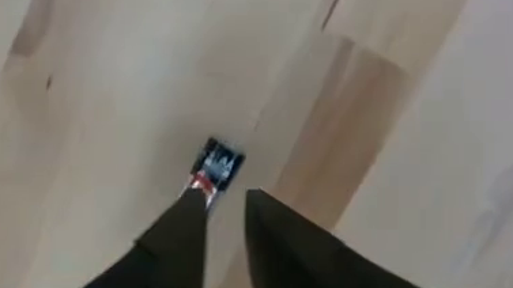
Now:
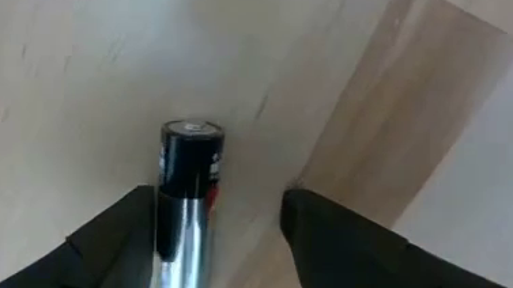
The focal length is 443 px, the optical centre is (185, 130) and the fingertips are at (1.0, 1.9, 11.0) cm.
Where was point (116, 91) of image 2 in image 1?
[155, 114]
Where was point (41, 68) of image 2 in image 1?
[107, 96]
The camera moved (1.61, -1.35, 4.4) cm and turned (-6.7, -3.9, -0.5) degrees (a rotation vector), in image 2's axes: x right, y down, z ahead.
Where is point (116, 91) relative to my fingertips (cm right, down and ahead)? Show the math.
Same point in image 1: (155, 114)
Lens distortion: small
Corrected for the turn = (155, 114) rotated by (6.7, 3.9, 0.5) degrees = (185, 62)
Parallax in x = 185 - 116 = 69 px
Pixels from centre = 185 - 185 = 0 px
Depth = (focal length · move right - pixels from centre · move ahead) / parallax = (443 · 1.61 - 0 · 4.4) / 69 = (713.23 - 0) / 69 = 713.23 / 69 = 10.3 cm
Right of the camera = (x - centre x) · depth / focal length = (116 - 185) · 10.3 / 443 = -1.6 cm
Down from the camera = (y - centre y) · depth / focal length = (91 - 130) · 10.3 / 443 = -0.9 cm
From the fingertips = (right, down, depth) - fingertips = (-1.6, -0.9, 10.3) - (1.0, 1.9, 11.0) = (-2.6, -2.8, -0.7) cm
Between the fingers? no
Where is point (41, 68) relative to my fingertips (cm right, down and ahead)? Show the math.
Same point in image 1: (107, 96)
Lens distortion: small
Corrected for the turn = (107, 96) rotated by (6.7, 3.9, 0.5) degrees = (137, 43)
Parallax in x = 137 - 41 = 96 px
Pixels from centre = 137 - 185 = -48 px
Depth = (focal length · move right - pixels from centre · move ahead) / parallax = (443 · 1.61 - (-48) · 4.4) / 96 = (713.23 - (-211.2)) / 96 = 924.43 / 96 = 9.6 cm
Right of the camera = (x - centre x) · depth / focal length = (41 - 185) · 9.6 / 443 = -3.1 cm
Down from the camera = (y - centre y) · depth / focal length = (68 - 130) · 9.6 / 443 = -1.3 cm
From the fingertips = (right, down, depth) - fingertips = (-3.1, -1.3, 9.6) - (1.0, 1.9, 11.0) = (-4.1, -3.2, -1.4) cm
Between the fingers? no
